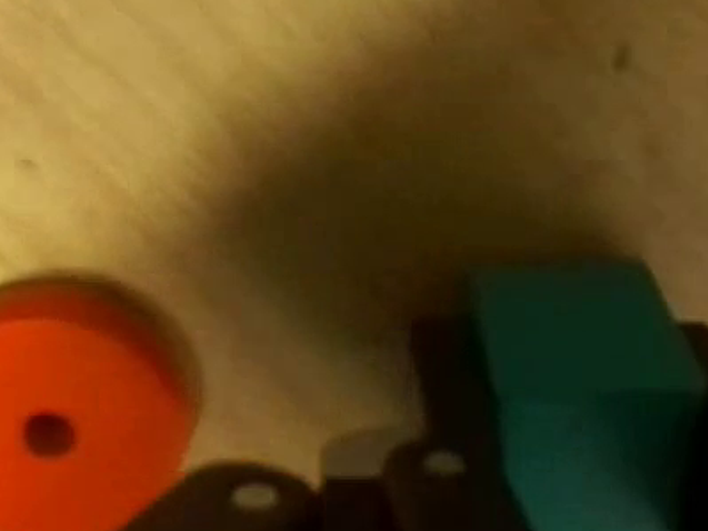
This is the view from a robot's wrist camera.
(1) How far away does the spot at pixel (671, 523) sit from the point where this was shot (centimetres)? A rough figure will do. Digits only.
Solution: 15
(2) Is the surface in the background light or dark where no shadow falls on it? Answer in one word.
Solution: Light
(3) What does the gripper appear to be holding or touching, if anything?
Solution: A dark green block
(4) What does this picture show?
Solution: A close-up view from a gripper's camera shows a dark green block between dark gripper parts and a round orange object with a hole in it, over a pale wood-like surface.
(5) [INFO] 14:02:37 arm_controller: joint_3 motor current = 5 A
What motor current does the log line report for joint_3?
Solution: 5 A
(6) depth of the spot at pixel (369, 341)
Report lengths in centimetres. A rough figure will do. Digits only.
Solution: 18
